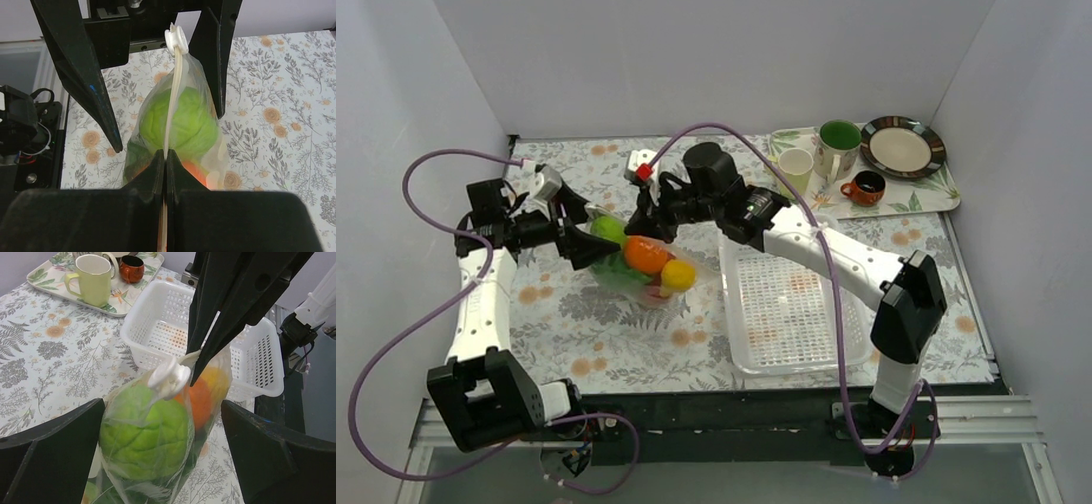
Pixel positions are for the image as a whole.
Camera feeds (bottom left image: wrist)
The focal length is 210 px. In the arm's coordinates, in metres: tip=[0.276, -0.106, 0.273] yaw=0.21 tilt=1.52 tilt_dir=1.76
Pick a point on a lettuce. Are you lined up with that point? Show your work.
Lettuce: pixel (144, 437)
Where the gripper would land if lowered straight down: (130, 478)
Gap right in the picture ≈ -0.013 m, after correcting for the viewing angle (in raw pixels, the point is right of the landing spot)
Gap up in the picture ≈ -0.033 m, after correcting for the viewing angle (in raw pixels, the point is above the landing spot)
Picture right, in the arm's axes = (cos(yaw), sin(yaw)) = (cos(0.21), sin(0.21)) = (0.978, 0.208)
Picture up, in the arm's axes = (-sin(yaw), cos(yaw)) = (-0.208, 0.978)
Move = gap right × picture right + gap up × picture up = -0.013 × (0.978, 0.208) + (-0.033) × (-0.208, 0.978) = (-0.006, -0.035) m
New position = tip + move = (0.276, -0.106) + (-0.006, -0.035) = (0.270, -0.141) m
Length of the move = √((-0.006)² + (-0.035)²) = 0.036 m
Lined up (within 0.02 m)? 0.036 ≥ 0.02, so no
